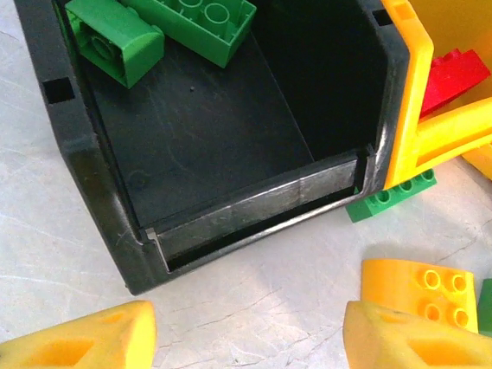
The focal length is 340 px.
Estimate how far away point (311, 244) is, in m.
0.18
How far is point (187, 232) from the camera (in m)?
0.12
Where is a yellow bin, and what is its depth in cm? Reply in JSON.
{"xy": [482, 17], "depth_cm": 20.3}
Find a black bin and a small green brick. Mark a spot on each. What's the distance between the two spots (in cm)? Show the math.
Black bin: pixel (195, 162), depth: about 17.3 cm
Small green brick: pixel (361, 210), depth: about 17.7 cm
Gap across the image: about 8.9 cm
Depth gap = 17.7 - 17.3 = 0.4 cm
Distance = sqrt(gap across the image^2 + depth gap^2) = sqrt(8.9^2 + 0.4^2) = 8.9 cm
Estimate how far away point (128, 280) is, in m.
0.12
